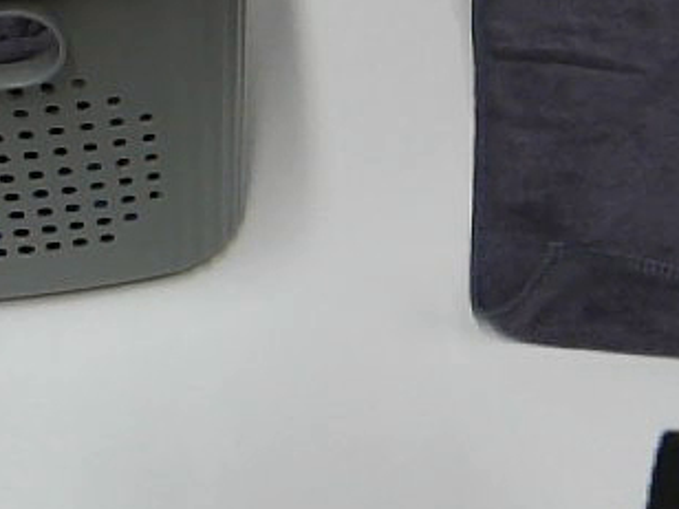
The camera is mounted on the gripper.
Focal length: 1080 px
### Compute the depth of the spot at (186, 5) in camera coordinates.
0.335 metres.

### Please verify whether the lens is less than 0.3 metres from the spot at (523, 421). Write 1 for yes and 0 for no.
0

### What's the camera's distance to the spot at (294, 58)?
0.542 metres.

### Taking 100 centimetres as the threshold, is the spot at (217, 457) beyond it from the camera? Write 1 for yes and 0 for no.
0

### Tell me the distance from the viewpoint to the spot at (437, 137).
0.510 metres.

